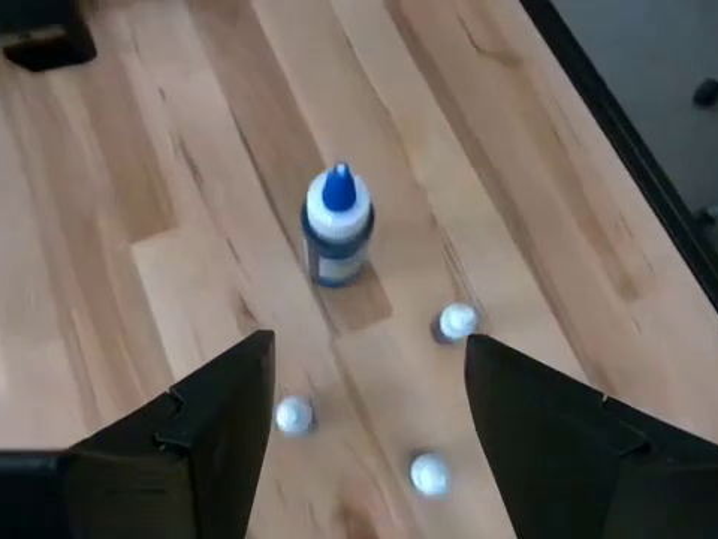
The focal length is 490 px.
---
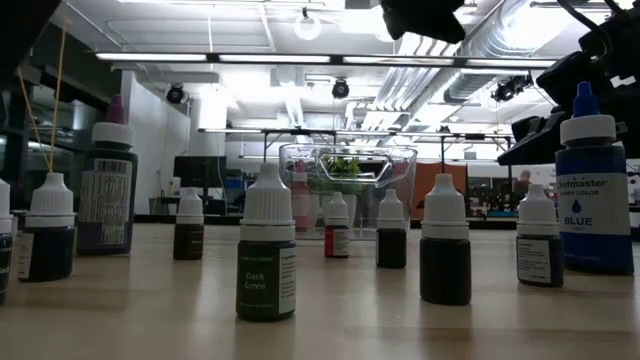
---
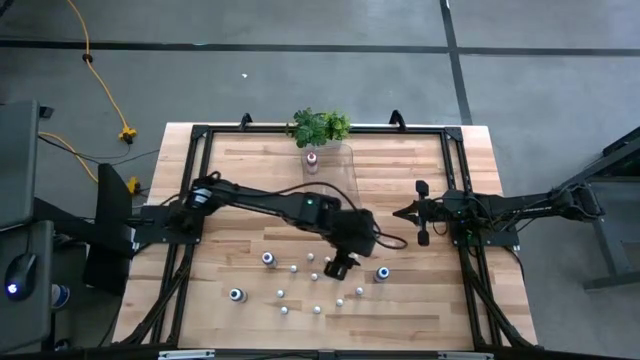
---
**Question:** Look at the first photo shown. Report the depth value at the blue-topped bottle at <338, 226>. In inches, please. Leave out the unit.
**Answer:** 8.0

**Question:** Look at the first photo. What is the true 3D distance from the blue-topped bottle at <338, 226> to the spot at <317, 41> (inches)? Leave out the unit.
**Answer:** 7.9

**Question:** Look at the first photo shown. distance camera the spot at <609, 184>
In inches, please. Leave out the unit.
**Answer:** 12.7

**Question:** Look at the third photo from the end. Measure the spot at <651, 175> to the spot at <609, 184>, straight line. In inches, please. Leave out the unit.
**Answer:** 1.2

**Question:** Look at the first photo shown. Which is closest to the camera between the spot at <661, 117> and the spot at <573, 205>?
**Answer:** spot at <573, 205>

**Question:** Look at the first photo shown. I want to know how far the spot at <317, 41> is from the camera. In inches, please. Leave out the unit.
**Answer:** 13.4

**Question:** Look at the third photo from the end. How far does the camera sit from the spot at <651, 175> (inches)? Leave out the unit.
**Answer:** 12.8

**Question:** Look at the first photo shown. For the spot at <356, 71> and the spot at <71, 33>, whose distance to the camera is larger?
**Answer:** spot at <356, 71>

